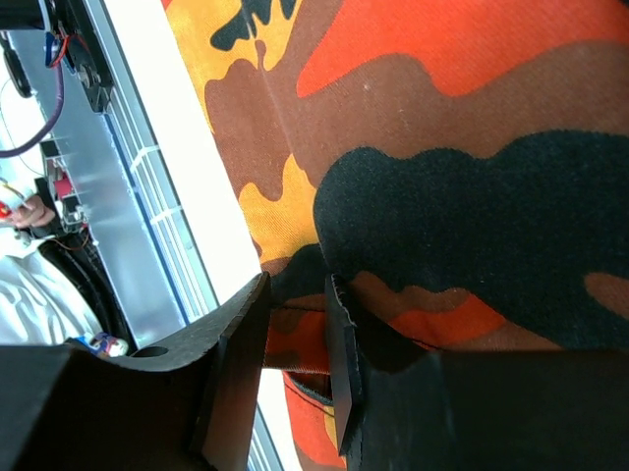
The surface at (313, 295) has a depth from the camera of 129 millimetres.
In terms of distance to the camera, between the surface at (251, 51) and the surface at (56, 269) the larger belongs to the surface at (56, 269).
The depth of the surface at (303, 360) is 123 millimetres.
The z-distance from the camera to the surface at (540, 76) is 64 millimetres.
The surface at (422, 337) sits 98 millimetres from the camera.
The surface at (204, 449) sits 70 millimetres from the camera.
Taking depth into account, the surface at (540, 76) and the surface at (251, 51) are 84 millimetres apart.
